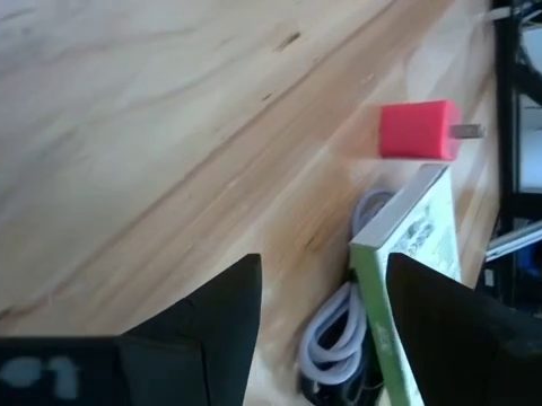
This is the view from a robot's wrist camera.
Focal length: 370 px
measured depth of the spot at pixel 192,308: 3in
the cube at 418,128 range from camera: 8in
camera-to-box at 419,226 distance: 7in
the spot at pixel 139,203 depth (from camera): 4in
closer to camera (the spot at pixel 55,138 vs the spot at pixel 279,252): The spot at pixel 55,138
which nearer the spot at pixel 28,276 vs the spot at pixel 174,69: The spot at pixel 28,276
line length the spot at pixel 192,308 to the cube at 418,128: 7in
